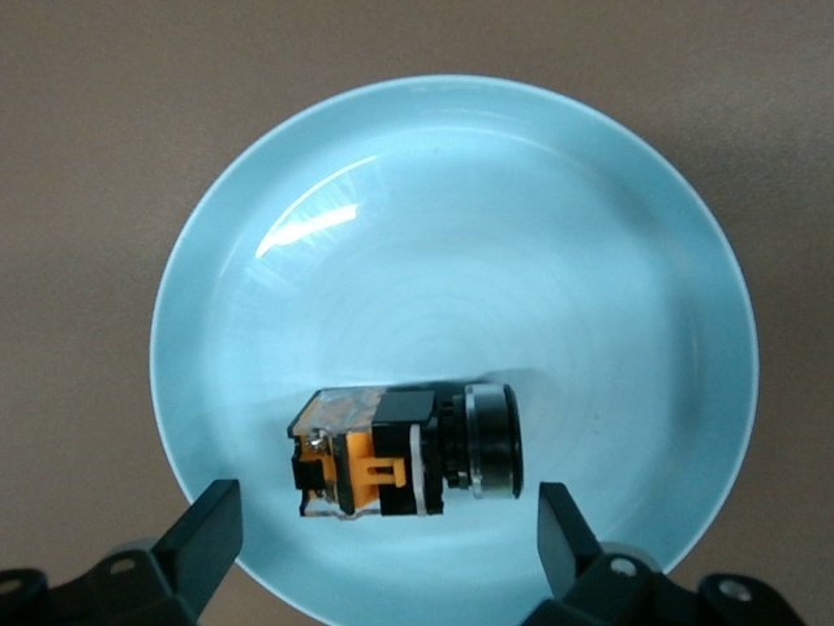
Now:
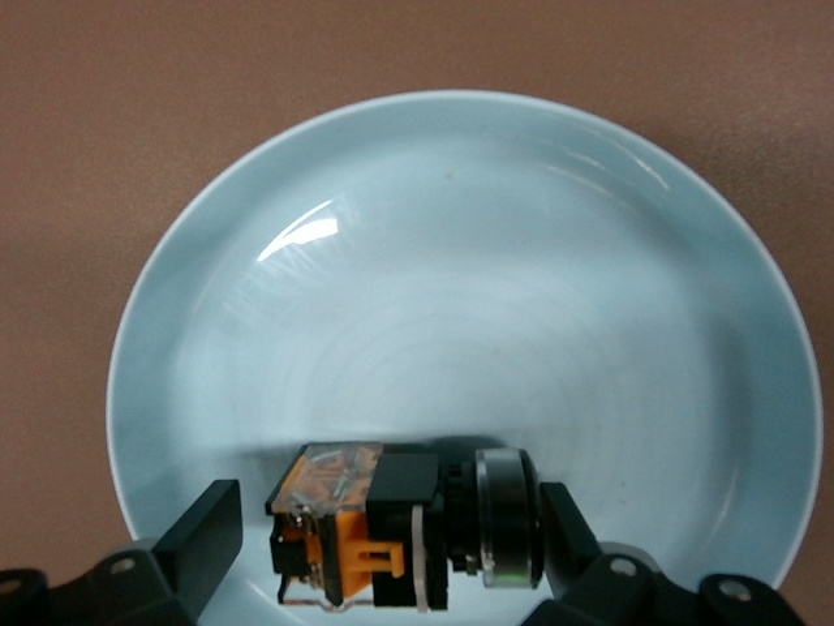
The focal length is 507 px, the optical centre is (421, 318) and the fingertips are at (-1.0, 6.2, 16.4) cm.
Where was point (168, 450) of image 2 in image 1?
[202, 400]
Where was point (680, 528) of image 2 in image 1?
[647, 453]
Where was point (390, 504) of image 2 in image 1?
[392, 425]
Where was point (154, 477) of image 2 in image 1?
[191, 421]
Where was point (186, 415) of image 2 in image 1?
[215, 374]
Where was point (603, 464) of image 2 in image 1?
[579, 400]
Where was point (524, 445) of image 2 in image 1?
[508, 381]
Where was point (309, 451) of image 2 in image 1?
[322, 394]
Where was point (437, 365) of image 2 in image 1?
[432, 317]
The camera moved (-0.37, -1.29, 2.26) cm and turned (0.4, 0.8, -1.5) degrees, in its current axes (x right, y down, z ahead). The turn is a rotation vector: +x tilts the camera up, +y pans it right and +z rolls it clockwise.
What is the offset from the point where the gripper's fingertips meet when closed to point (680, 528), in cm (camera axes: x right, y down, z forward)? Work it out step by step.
Match in image 1: (647, 453)
Lens distortion: small
Corrected for the turn = (647, 453) rotated by (-0.4, -0.8, 1.5) degrees = (635, 462)
Shift in y = 462 - 528 = -66 px
Pixels from centre = 462 - 318 = 144 px
Depth = (focal length * move down - pixels from centre * move ahead) / shift = (507 * (-1.29) - 144 * 2.26) / (-66) = (-654.03 - 325.44) / (-66) = -979.47 / (-66) = 14.8 cm
Right of the camera ≈ 7.7 cm
Down from the camera ≈ 6.2 cm
Offset = (right, down, depth) - fingertips = (7.7, 6.2, 14.8) - (-1.0, 6.2, 16.4) = (8.7, 0.0, -1.6) cm
If I closed now, would that point be between the fingertips? no
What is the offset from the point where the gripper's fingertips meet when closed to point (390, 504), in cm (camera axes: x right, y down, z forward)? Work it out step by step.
Match in image 1: (392, 425)
Lens distortion: small
Corrected for the turn = (392, 425) rotated by (-0.4, -0.8, 1.5) degrees = (382, 428)
Shift in y = 428 - 504 = -76 px
Pixels from centre = 428 - 318 = 110 px
Depth = (focal length * move down - pixels from centre * move ahead) / shift = (507 * (-1.29) - 110 * 2.26) / (-76) = (-654.03 - 248.6) / (-76) = -902.63 / (-76) = 11.9 cm
Right of the camera = (x - centre x) * depth / focal length = (390 - 421) * 11.9 / 507 = -0.7 cm
Down from the camera = (y - centre y) * depth / focal length = (504 - 318) * 11.9 / 507 = 4.4 cm
Offset = (right, down, depth) - fingertips = (-0.7, 4.4, 11.9) - (-1.0, 6.2, 16.4) = (0.3, -1.8, -4.5) cm
If I closed now, would that point be between the fingertips? no
